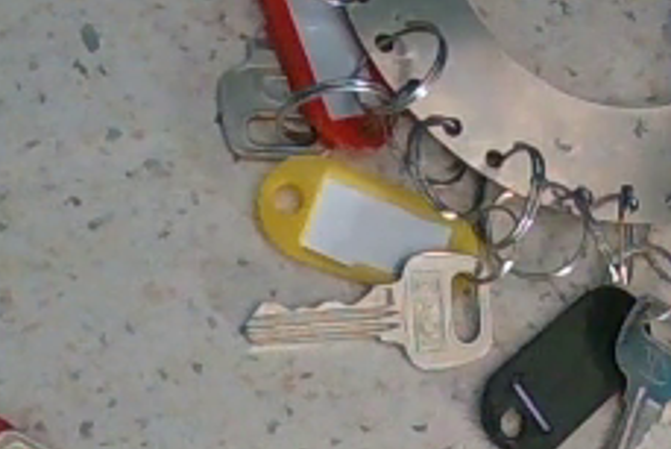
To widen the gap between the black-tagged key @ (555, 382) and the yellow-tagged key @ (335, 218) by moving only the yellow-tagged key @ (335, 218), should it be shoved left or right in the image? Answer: left
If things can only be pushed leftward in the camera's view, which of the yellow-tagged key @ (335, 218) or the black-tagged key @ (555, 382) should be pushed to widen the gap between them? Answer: the yellow-tagged key
